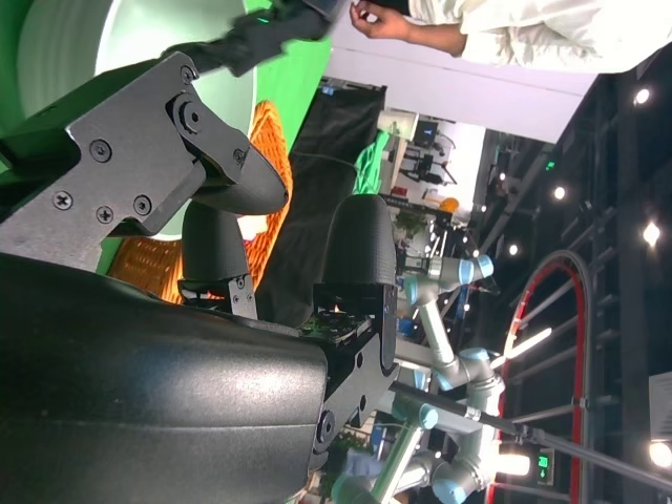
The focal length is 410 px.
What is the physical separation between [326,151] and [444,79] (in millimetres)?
1612

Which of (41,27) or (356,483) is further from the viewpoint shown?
(356,483)

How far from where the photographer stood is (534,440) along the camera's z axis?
33.37 inches

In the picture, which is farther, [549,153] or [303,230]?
[549,153]

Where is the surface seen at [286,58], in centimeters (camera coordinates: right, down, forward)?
(-9.1, -31.7, 66.6)

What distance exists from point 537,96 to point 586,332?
105.23 inches

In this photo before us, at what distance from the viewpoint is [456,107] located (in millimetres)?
2600

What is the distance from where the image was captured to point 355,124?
118.8 cm

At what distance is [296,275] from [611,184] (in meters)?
4.393

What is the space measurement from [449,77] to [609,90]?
124.23 inches

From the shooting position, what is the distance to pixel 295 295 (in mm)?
999

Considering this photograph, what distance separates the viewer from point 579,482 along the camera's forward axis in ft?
12.318

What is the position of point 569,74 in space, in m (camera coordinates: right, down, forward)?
(1.252, -0.974, 2.214)

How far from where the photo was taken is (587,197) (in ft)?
14.678

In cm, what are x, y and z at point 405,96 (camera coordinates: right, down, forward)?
(41.3, -100.1, 262.1)

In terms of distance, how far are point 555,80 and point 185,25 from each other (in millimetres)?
2466

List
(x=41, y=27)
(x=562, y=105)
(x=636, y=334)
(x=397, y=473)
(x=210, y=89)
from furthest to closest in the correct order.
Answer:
(x=636, y=334) → (x=562, y=105) → (x=397, y=473) → (x=210, y=89) → (x=41, y=27)

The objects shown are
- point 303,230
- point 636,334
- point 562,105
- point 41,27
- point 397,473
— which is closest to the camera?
point 41,27

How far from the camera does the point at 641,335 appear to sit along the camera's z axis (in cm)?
325.3

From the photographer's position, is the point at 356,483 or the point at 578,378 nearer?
the point at 356,483

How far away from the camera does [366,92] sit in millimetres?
1215

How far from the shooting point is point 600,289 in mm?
4056

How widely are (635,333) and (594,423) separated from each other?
0.972 meters
